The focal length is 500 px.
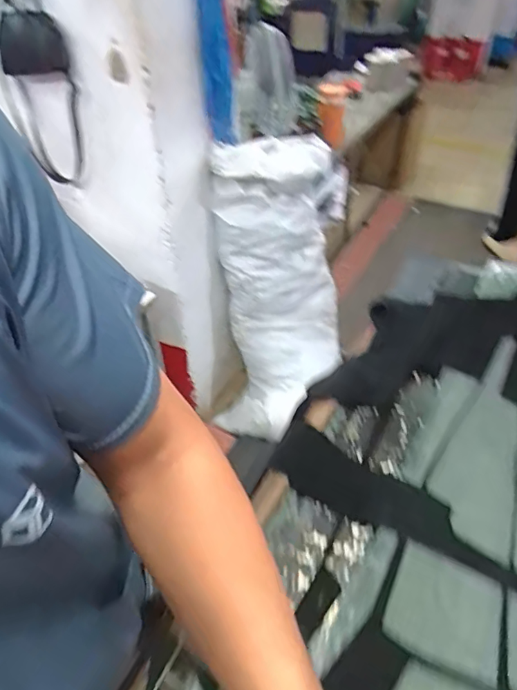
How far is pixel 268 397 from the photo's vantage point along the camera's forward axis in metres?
1.85

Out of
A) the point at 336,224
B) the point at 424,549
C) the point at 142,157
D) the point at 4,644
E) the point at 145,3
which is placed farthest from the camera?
the point at 336,224

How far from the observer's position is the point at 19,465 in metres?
0.22

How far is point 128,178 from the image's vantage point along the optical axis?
1428 mm

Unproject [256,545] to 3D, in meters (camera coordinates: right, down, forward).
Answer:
(-0.002, 0.133, 0.331)

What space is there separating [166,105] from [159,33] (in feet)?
0.53

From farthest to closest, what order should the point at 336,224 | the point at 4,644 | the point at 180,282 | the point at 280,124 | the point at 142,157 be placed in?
the point at 336,224 > the point at 280,124 > the point at 180,282 > the point at 142,157 > the point at 4,644

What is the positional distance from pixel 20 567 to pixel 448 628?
40.7cm

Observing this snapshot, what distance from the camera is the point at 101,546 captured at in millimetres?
326

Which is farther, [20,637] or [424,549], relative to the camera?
[424,549]

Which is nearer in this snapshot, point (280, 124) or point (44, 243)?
point (44, 243)

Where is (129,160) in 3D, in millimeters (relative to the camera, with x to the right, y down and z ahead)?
(-359, -513, 1395)

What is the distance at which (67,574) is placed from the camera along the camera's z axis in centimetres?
28.6

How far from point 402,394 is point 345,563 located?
0.28 metres

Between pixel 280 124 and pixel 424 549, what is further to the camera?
pixel 280 124

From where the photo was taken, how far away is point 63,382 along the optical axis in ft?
0.88

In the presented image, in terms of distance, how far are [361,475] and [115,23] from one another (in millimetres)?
1178

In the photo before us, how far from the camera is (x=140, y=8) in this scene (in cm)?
114.6

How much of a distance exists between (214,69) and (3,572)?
1591 millimetres

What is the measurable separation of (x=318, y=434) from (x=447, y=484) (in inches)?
6.58

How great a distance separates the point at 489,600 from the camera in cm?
49.1

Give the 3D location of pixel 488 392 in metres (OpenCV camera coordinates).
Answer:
(0.323, 0.067, 0.705)

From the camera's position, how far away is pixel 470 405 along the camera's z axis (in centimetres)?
69.5
